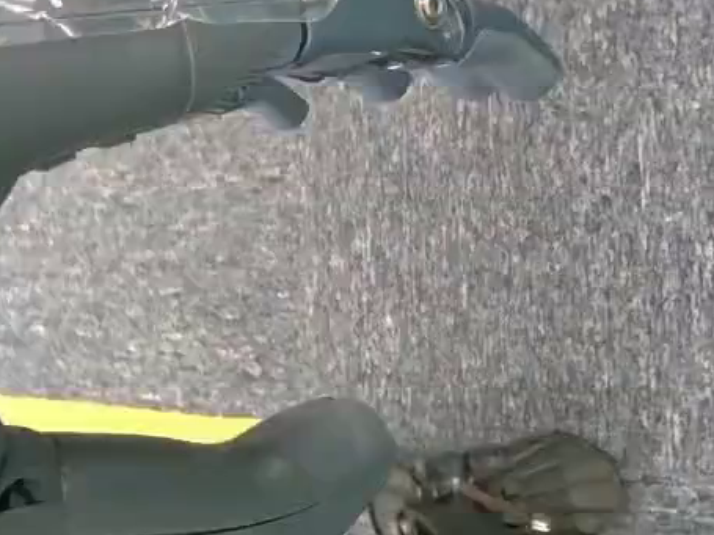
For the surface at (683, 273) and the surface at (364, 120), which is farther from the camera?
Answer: The surface at (364, 120).
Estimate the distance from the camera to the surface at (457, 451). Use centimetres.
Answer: 62 centimeters.
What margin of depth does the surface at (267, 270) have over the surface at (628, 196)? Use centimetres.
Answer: 14 centimeters.
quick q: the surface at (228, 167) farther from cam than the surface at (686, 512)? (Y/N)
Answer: Y.
